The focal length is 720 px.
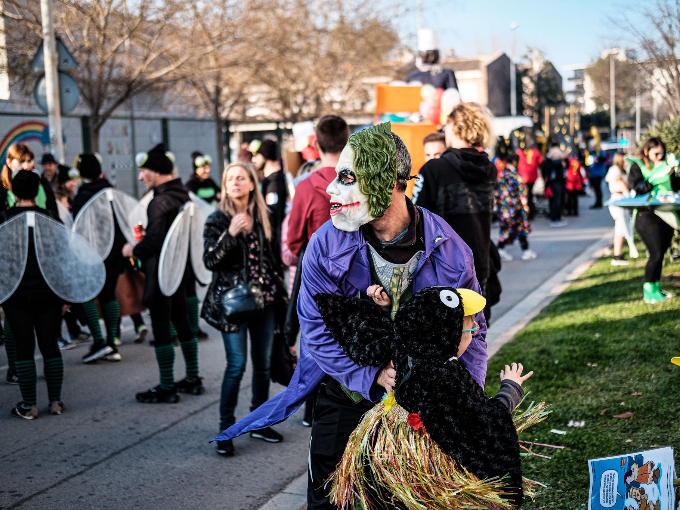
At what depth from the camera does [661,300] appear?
7888 mm

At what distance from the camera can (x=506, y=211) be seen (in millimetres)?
11305

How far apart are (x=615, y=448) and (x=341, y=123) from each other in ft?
8.42

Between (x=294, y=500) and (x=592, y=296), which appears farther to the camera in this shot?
(x=592, y=296)

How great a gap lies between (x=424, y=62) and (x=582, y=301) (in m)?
4.12

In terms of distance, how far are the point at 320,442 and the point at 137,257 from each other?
3475mm

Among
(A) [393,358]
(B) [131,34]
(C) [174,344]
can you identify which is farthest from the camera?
(B) [131,34]

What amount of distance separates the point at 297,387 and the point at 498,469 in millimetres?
845

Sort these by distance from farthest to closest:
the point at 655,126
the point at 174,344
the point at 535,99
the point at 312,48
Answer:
the point at 535,99, the point at 312,48, the point at 655,126, the point at 174,344

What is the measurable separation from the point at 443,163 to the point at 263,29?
53.6 ft

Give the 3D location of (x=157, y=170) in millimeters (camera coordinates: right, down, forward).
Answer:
(-1499, -695, 5958)

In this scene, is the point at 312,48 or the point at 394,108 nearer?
the point at 394,108

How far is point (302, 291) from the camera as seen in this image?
272 cm

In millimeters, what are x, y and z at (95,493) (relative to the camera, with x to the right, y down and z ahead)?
(-1407, 1376, 4194)

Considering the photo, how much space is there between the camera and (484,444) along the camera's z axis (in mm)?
2294

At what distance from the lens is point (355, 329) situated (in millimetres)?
2466

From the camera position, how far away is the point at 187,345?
19.7 feet

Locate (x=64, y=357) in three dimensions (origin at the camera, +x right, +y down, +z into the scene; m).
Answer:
(-2.81, 1.05, 7.41)

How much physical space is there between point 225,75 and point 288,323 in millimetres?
17839

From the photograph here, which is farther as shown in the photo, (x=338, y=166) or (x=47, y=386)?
(x=47, y=386)

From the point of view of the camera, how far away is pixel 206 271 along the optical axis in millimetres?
6429

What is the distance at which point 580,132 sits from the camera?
44.8 metres

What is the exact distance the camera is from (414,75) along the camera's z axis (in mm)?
9603
